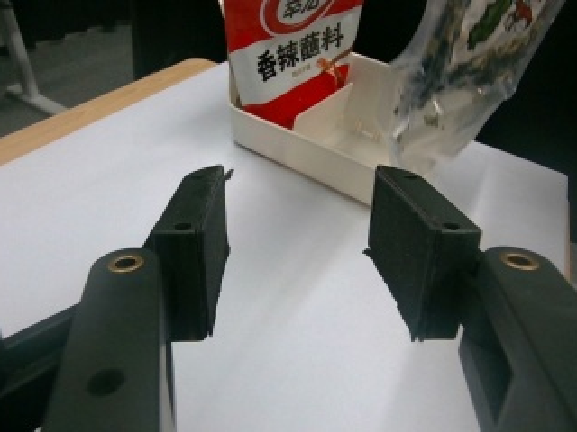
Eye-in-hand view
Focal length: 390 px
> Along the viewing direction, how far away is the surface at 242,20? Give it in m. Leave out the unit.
0.339
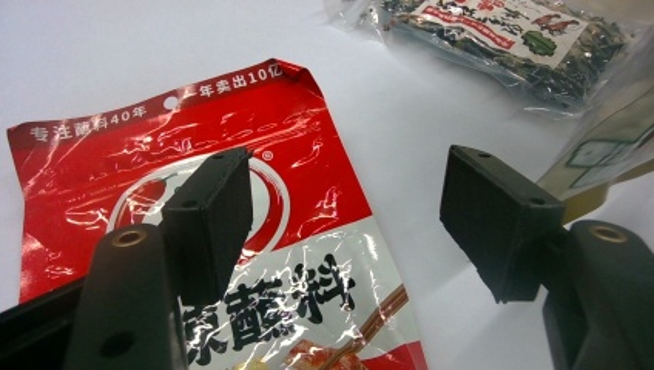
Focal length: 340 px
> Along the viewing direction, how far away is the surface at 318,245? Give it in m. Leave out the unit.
0.156
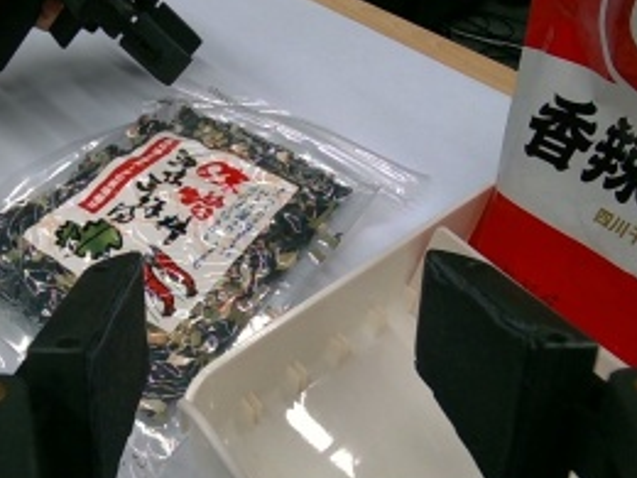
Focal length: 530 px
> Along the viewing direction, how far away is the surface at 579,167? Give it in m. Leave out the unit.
0.226
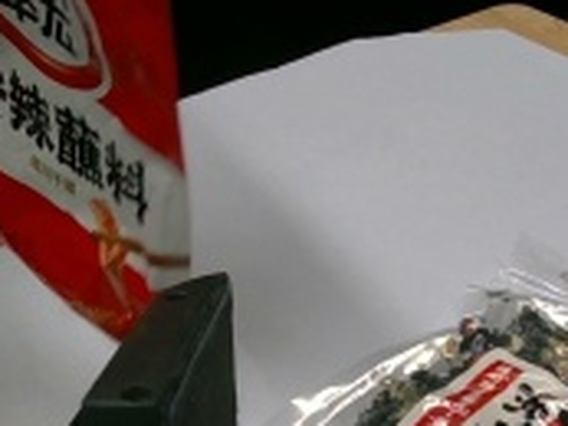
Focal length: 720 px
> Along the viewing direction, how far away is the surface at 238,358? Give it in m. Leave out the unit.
0.346
